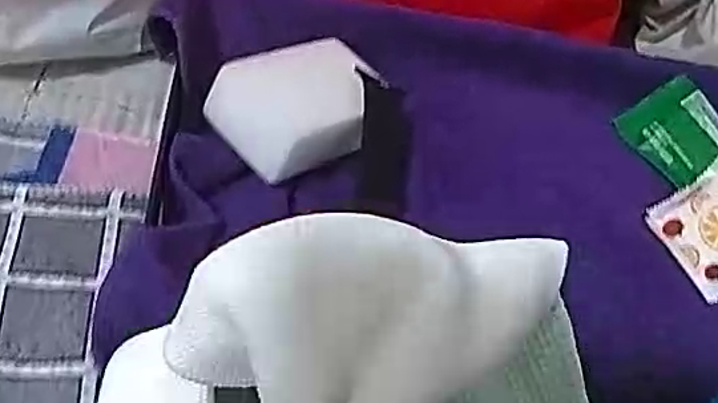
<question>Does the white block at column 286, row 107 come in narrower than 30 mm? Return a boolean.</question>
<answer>False</answer>
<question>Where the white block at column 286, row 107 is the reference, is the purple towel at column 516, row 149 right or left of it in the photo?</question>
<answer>Right.</answer>
